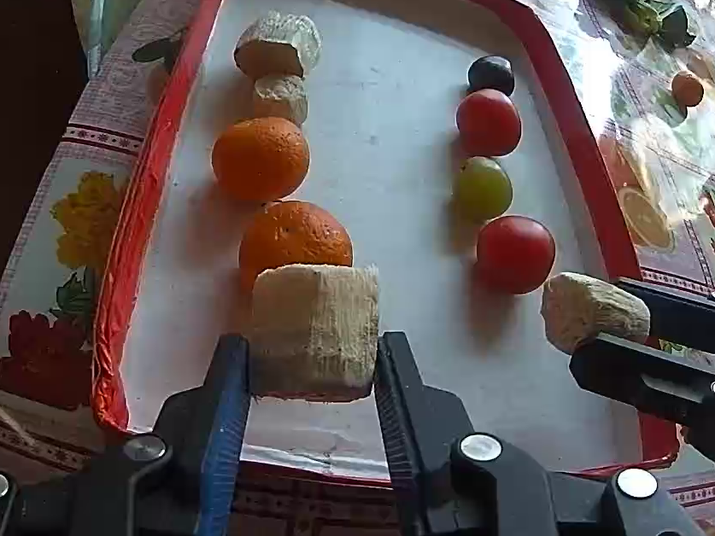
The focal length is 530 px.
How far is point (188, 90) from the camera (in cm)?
20.8
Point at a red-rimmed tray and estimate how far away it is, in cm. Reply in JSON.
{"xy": [401, 25], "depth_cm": 30.8}
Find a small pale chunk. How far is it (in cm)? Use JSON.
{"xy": [315, 317], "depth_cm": 11.1}
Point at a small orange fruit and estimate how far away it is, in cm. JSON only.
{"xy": [258, 156], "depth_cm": 18.1}
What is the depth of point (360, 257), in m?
0.200
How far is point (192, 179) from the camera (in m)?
0.199
